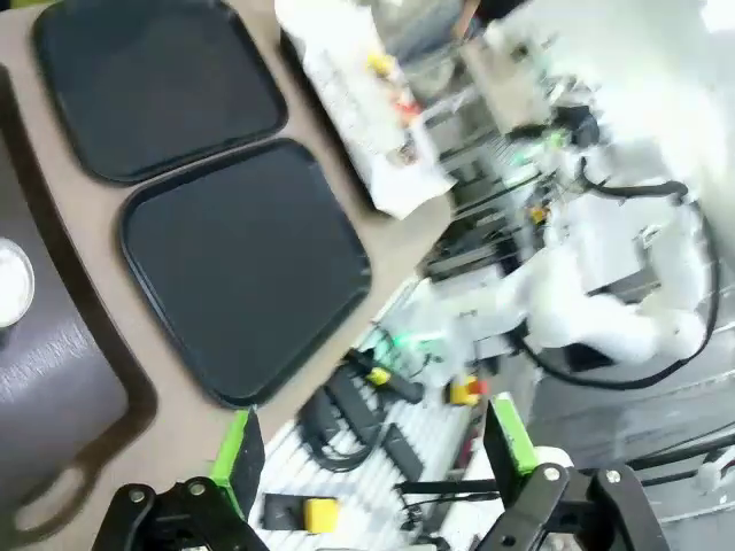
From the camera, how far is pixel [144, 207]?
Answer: Somewhere near 37.6 centimeters.
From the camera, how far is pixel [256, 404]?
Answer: Somewhere near 42.4 centimeters.
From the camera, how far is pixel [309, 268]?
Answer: Somewhere near 55.5 centimeters.
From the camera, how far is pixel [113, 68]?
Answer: Somewhere near 35.8 centimeters.
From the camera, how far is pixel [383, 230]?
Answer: Somewhere near 72.6 centimeters.
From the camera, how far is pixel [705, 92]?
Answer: Somewhere near 230.9 centimeters.
